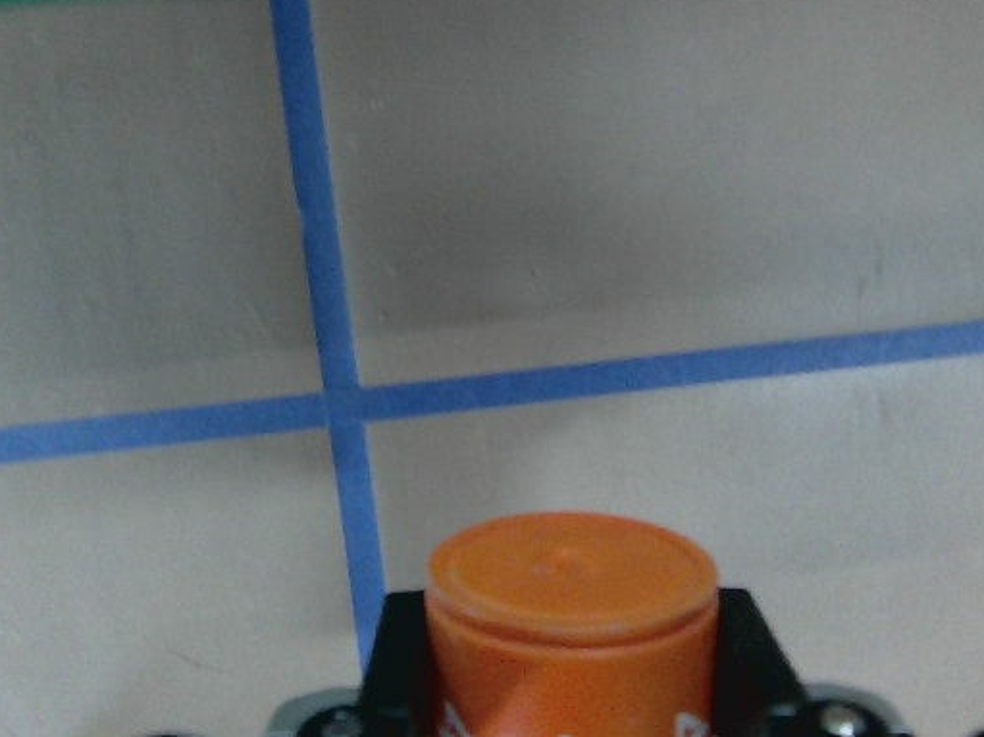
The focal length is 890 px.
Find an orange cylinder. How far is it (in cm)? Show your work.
Location: (570, 618)
Edge pixels: (432, 641), (713, 641)
Size in the image = 713 - 432 = 281 px
Actual size ≈ 4.2 cm
Distance = focal length × actual size / size in the image = 890 × 4.2 / 281 = 13.3 cm
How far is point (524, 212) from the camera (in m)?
0.242
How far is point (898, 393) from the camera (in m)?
0.260
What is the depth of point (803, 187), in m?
0.249
